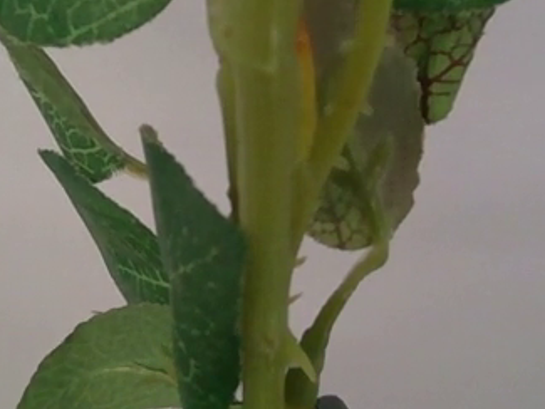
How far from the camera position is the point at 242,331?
0.076 metres

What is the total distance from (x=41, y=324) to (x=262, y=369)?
400 millimetres

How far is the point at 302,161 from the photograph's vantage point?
0.233 ft

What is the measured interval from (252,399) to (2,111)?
0.353m

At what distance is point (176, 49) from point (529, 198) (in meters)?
0.232

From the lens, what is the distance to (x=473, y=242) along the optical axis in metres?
0.454

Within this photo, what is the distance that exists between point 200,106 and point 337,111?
1.115 feet

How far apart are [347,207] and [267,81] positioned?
1.31 inches

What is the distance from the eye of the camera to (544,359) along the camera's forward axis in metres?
0.500

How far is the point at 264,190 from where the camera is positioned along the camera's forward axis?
6.9 cm

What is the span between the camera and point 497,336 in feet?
1.597

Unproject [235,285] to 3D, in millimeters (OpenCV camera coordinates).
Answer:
(-4, 8, 71)

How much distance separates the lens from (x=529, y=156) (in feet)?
1.424

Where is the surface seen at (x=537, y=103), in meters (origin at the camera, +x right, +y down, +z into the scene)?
(0.155, -0.060, 0.420)

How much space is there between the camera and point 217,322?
0.239 feet

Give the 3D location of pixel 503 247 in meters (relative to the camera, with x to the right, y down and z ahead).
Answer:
(0.146, 0.027, 0.458)

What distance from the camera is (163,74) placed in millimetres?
396
